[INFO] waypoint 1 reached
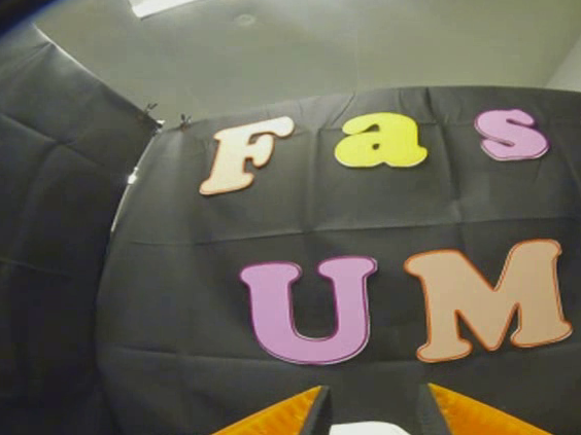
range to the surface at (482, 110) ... 30 in
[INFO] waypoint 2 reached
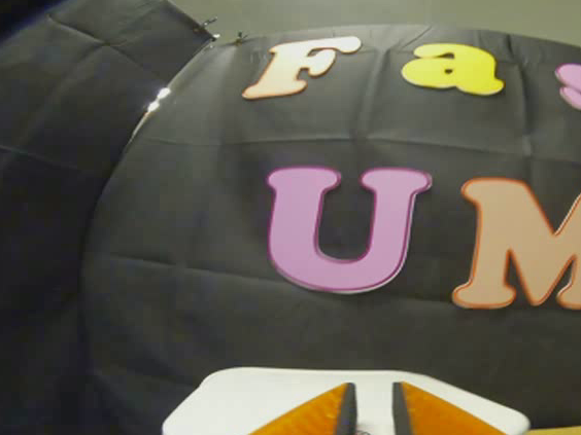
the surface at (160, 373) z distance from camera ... 24 in
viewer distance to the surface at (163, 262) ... 26 in
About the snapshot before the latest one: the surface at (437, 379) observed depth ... 20 in
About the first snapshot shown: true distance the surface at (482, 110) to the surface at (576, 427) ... 38 in
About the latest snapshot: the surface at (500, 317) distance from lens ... 17 in
